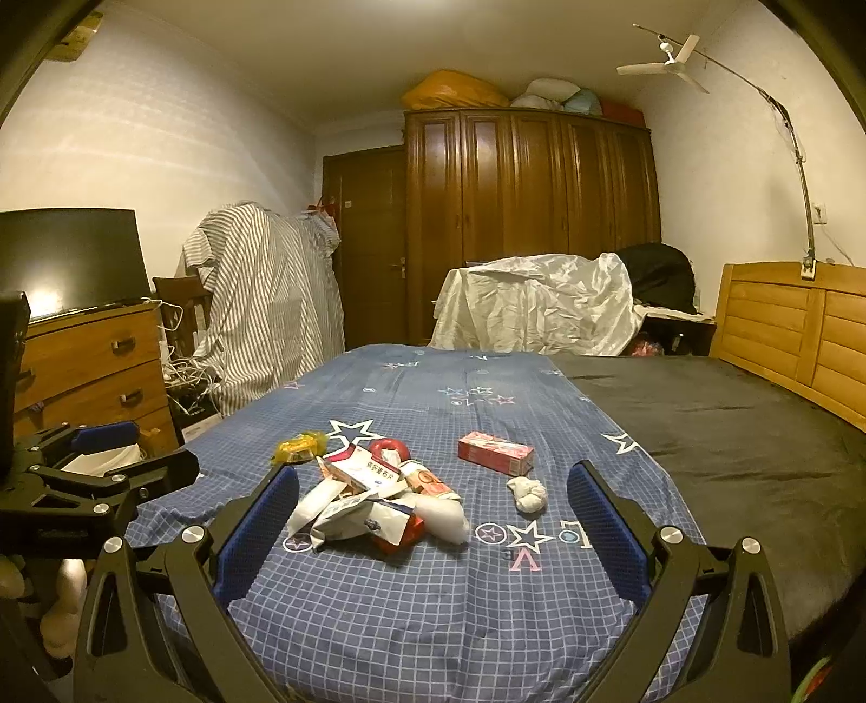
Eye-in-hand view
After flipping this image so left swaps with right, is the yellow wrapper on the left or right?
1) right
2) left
1
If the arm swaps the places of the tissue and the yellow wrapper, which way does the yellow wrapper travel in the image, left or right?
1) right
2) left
1
